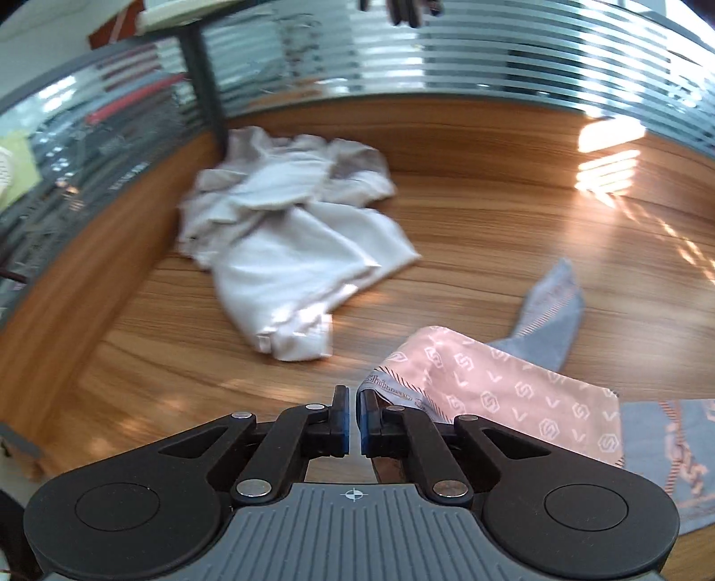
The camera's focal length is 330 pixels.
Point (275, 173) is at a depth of 44 cm.
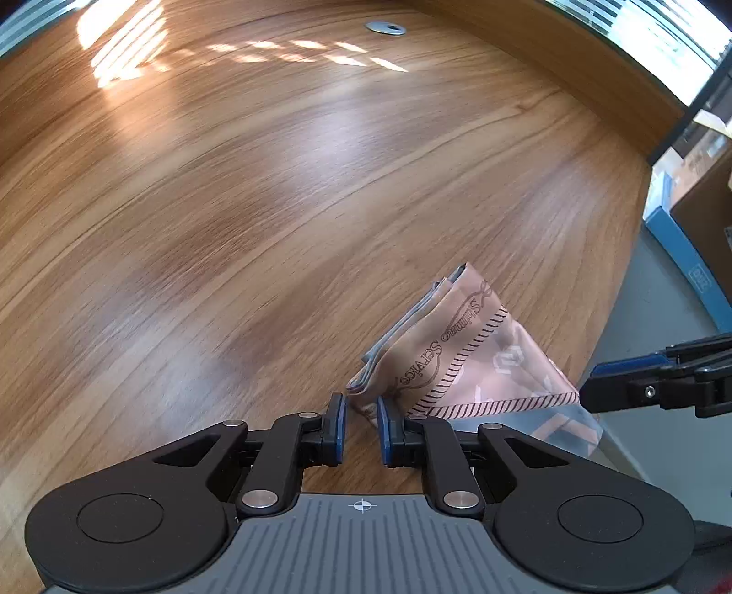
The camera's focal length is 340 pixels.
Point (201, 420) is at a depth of 16 cm.
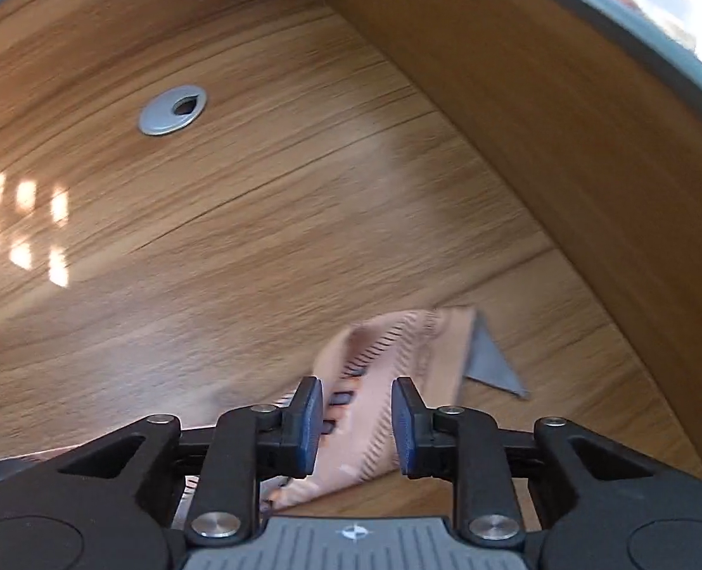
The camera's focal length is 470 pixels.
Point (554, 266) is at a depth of 25 cm.
